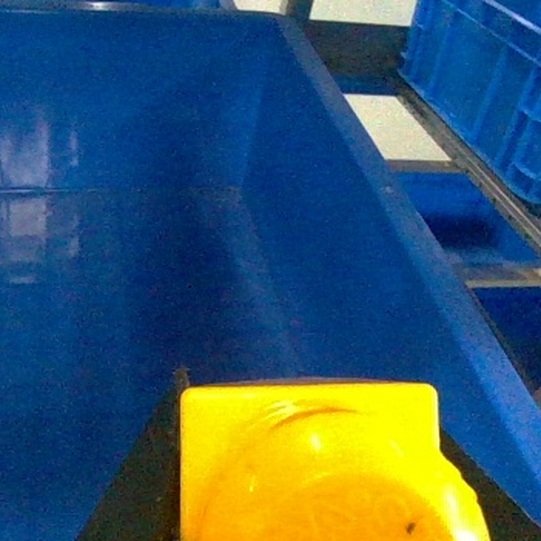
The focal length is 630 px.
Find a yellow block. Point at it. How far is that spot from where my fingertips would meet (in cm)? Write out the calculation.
Where the fingertips would meet: pixel (282, 418), depth: about 10.0 cm
Yellow block: pixel (329, 507), depth: about 6.1 cm
Forward = object depth - fingertip depth = 6.1 - 10.0 = -3.9 cm
Right of the fingertips: about 0.1 cm
Down from the fingertips: about 0.0 cm
Total distance = sqrt(forward^2 + right^2 + down^2) = sqrt((-3.9)^2 + 0.1^2 + 0.0^2) = 3.9 cm
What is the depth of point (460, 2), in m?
0.759
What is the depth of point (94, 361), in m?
0.447
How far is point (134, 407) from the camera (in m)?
0.422
